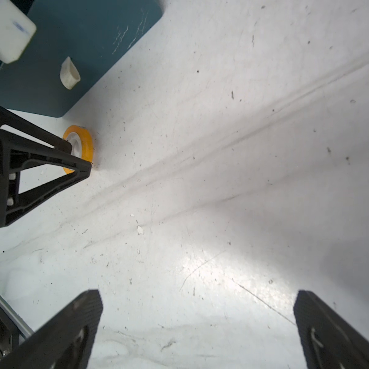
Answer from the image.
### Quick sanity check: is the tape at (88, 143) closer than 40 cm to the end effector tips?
yep

